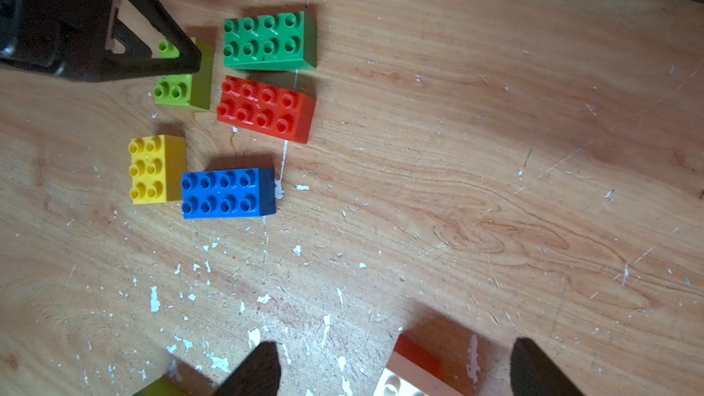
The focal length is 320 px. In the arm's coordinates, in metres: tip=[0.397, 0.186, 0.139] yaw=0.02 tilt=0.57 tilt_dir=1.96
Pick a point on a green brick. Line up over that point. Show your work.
Green brick: at (267, 42)
Spot straight below the gripper: (441, 269)
Offset right in the picture ≈ -0.116 m
Offset up in the picture ≈ 0.144 m
Picture right, in the arm's axes = (cos(yaw), sin(yaw)) = (cos(0.02), sin(0.02)) = (1.000, 0.020)
Picture up, in the arm's axes = (-sin(yaw), cos(yaw)) = (-0.020, 1.000)
Move = offset right × picture right + offset up × picture up = -0.116 × (1.000, 0.020) + 0.144 × (-0.020, 1.000) = (-0.119, 0.142) m
New position = tip + move = (0.397, 0.186) + (-0.119, 0.142) = (0.278, 0.328) m
Distance to move = √((-0.119)² + 0.142²) = 0.185 m
Lined up before moving (within 0.02 m)? 0.185 ≥ 0.02, so no
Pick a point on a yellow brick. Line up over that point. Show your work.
Yellow brick: at (156, 153)
Spot straight below the gripper: (441, 269)
Offset right in the picture ≈ -0.220 m
Offset up in the picture ≈ 0.076 m
Picture right, in the arm's axes = (cos(yaw), sin(yaw)) = (cos(0.02), sin(0.02)) = (1.000, 0.020)
Picture up, in the arm's axes = (-sin(yaw), cos(yaw)) = (-0.020, 1.000)
Move = offset right × picture right + offset up × picture up = -0.220 × (1.000, 0.020) + 0.076 × (-0.020, 1.000) = (-0.222, 0.072) m
New position = tip + move = (0.397, 0.186) + (-0.222, 0.072) = (0.175, 0.258) m
Distance to move = √((-0.222)² + 0.072²) = 0.233 m
Lined up before moving (within 0.02 m)? 0.233 ≥ 0.02, so no
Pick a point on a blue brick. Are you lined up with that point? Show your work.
Blue brick: at (220, 192)
Spot straight below the gripper: (441, 269)
Offset right in the picture ≈ -0.158 m
Offset up in the picture ≈ 0.047 m
Picture right, in the arm's axes = (cos(yaw), sin(yaw)) = (cos(0.02), sin(0.02)) = (1.000, 0.020)
Picture up, in the arm's axes = (-sin(yaw), cos(yaw)) = (-0.020, 1.000)
Move = offset right × picture right + offset up × picture up = -0.158 × (1.000, 0.020) + 0.047 × (-0.020, 1.000) = (-0.159, 0.044) m
New position = tip + move = (0.397, 0.186) + (-0.159, 0.044) = (0.238, 0.230) m
Distance to move = √((-0.159)² + 0.044²) = 0.165 m
Lined up (within 0.02 m)? 0.165 ≥ 0.02, so no
